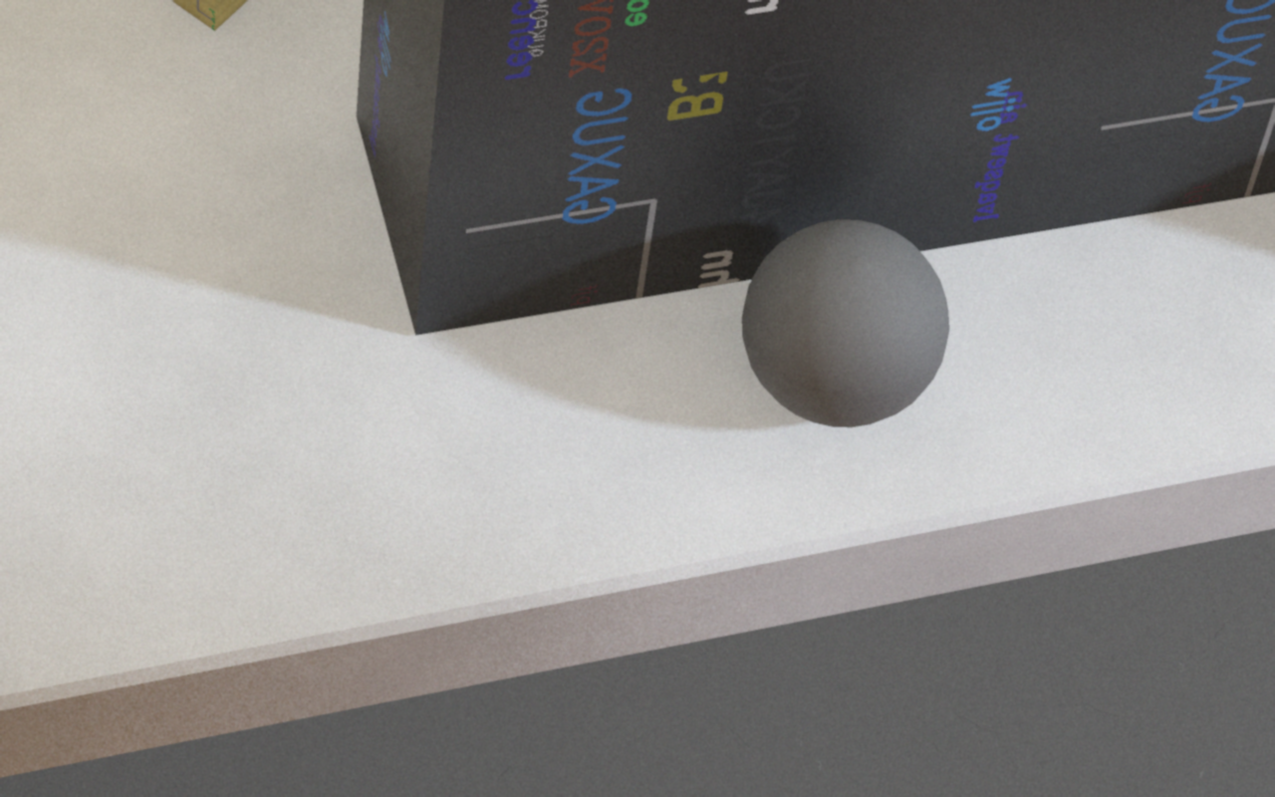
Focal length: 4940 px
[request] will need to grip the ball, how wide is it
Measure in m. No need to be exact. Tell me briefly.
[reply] The ball is approximately 0.04 m in width.
